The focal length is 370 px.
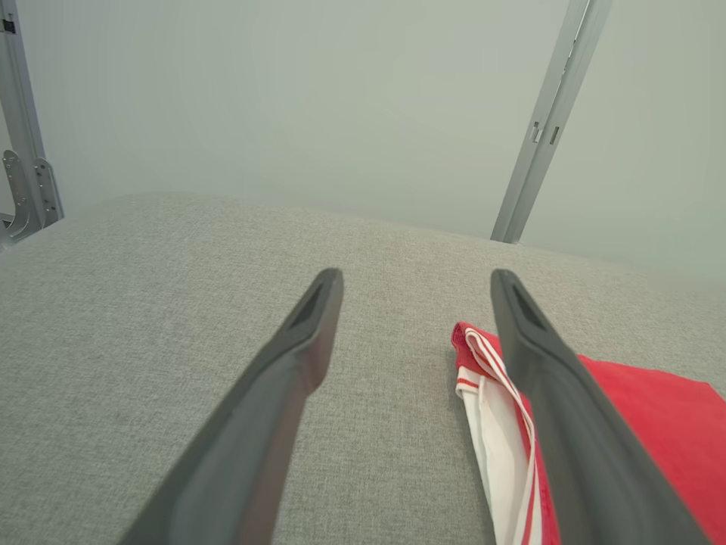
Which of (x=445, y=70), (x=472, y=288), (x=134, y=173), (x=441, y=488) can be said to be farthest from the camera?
(x=134, y=173)

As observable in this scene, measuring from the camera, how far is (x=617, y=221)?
724mm

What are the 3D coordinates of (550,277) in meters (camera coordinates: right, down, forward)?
(0.215, 0.006, 0.405)

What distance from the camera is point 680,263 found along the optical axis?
0.75 m

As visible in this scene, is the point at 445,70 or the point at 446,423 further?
the point at 445,70

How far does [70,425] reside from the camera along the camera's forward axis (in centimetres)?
20.7

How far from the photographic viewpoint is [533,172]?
2.260 ft

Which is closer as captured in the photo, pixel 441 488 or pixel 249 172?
pixel 441 488

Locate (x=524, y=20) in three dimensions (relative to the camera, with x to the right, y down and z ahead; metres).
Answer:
(0.260, -0.409, 0.557)

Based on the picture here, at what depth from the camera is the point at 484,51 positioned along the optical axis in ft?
1.94

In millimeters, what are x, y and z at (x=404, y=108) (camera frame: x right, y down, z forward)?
(76, -298, 661)

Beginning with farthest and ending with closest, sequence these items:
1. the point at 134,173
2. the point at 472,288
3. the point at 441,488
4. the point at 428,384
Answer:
the point at 134,173
the point at 472,288
the point at 428,384
the point at 441,488

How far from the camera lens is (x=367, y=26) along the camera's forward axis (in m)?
0.59

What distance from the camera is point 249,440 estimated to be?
0.07 metres

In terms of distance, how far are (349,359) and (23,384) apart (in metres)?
0.19

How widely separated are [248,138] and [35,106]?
0.38 metres

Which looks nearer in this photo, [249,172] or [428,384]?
[428,384]

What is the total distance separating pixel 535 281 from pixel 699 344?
17.5 centimetres

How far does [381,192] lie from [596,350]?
1.743ft

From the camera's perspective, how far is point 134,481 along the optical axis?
189mm

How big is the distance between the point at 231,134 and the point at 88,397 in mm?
594

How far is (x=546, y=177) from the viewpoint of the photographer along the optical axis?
0.69 m

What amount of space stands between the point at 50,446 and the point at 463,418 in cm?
22.4
